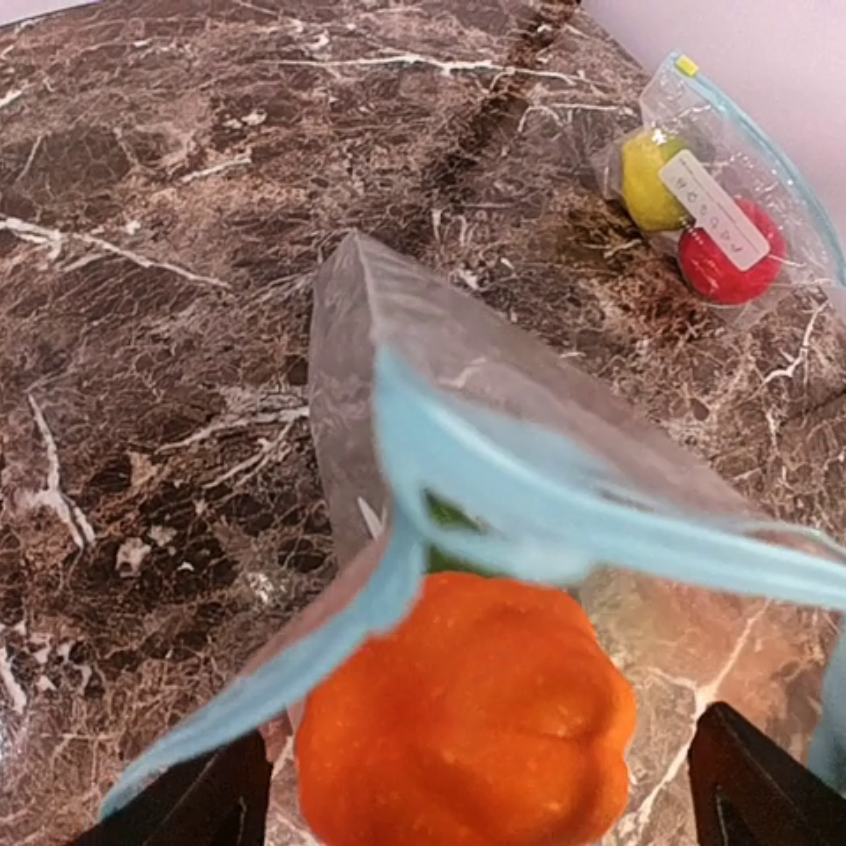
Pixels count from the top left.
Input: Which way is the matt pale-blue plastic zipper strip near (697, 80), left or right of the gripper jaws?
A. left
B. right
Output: B
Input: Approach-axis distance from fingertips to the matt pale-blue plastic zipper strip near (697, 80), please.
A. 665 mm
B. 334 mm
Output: B
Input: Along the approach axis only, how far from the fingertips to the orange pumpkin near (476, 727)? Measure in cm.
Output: 0.7 cm.
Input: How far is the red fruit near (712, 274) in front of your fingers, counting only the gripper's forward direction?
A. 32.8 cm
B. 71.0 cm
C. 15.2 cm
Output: A
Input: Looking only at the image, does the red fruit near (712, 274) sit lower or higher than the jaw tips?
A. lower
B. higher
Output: B
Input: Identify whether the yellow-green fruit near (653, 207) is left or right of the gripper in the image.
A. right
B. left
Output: A
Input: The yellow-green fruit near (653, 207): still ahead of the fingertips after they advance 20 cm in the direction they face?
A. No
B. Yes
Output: B
